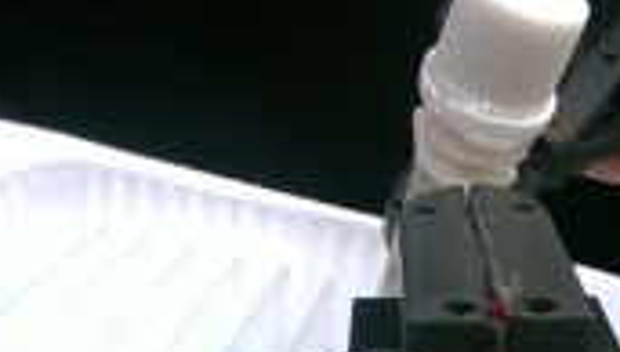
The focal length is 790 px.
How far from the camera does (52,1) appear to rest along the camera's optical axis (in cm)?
130.0

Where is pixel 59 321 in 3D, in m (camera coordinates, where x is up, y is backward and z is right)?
(-0.064, -0.352, -0.108)

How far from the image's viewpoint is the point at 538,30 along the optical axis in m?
0.11

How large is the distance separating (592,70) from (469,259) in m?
0.11

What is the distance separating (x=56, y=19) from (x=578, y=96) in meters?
1.24

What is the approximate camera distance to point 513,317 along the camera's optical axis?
0.248 ft

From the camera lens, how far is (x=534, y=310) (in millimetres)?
79

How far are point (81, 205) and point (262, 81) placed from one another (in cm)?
79.3

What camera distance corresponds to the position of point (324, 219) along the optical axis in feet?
1.29

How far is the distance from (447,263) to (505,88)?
0.04 m

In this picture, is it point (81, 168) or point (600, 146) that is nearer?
point (600, 146)

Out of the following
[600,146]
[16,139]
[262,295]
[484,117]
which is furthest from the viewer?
[16,139]

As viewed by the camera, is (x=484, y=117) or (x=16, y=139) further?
(x=16, y=139)

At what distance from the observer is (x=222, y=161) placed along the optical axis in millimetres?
1304

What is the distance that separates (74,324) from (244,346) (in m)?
0.07

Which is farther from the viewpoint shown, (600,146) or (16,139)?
(16,139)

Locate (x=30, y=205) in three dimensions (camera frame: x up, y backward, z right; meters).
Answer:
(-0.016, -0.419, -0.141)

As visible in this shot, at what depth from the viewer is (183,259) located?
412 mm

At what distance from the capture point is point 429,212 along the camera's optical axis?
0.10 m

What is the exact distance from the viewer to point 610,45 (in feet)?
0.61

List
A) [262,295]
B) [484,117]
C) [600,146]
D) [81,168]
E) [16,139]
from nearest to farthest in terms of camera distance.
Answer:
[484,117], [600,146], [262,295], [81,168], [16,139]

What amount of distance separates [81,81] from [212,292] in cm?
103.3

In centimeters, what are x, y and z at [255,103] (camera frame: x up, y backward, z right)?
(10.9, -123.3, -7.9)
